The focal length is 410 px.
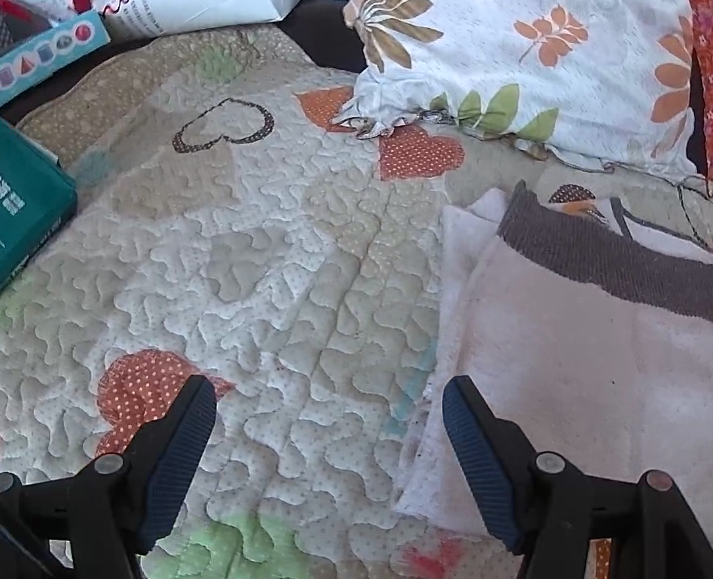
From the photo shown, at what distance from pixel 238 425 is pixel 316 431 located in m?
0.039

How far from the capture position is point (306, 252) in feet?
0.889

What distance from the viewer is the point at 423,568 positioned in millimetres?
148

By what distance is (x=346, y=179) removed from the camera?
1.071 ft

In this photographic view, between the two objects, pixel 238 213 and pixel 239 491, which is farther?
pixel 238 213

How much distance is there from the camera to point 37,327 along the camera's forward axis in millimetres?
212

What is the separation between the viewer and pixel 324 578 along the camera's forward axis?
143 mm

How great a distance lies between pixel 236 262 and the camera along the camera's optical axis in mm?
267

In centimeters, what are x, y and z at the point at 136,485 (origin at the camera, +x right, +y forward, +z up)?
(-4.3, 6.5, -4.0)

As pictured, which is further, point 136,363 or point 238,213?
point 238,213

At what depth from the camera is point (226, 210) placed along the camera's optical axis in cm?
29.9

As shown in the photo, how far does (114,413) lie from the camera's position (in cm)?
18.8

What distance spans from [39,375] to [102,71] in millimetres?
385

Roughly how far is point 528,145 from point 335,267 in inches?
9.90

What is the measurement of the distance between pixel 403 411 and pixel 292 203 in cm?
18.2

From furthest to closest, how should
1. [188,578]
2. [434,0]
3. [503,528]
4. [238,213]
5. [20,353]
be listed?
[434,0] > [238,213] > [20,353] > [188,578] > [503,528]

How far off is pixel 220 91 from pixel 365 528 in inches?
19.22

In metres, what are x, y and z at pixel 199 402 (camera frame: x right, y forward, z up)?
(-0.042, 0.100, -0.031)

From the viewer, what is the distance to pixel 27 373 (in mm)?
190

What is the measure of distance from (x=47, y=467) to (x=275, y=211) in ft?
0.788

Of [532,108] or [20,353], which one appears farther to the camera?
[532,108]

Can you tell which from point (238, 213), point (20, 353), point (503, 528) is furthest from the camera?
point (238, 213)

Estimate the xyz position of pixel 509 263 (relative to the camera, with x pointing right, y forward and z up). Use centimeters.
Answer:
(10.0, 25.0, 1.6)
